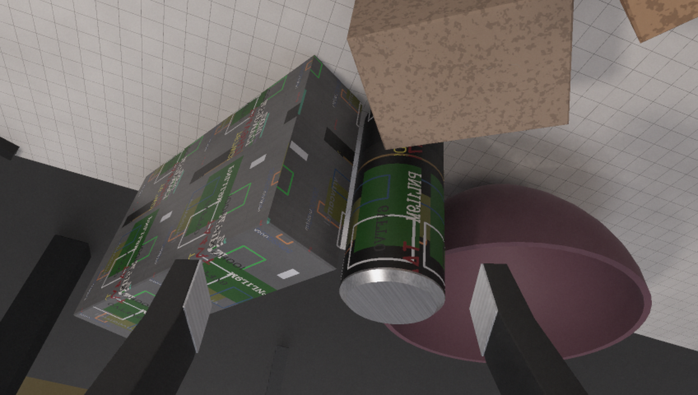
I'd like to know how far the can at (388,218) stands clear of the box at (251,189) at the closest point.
0.6 cm
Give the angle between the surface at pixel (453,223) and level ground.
76 deg
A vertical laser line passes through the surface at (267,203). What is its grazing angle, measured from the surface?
0 deg
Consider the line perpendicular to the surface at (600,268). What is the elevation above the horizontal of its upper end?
30 deg
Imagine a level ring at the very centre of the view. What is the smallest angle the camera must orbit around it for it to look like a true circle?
51 deg
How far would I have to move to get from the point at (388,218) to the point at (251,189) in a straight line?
7.0 cm
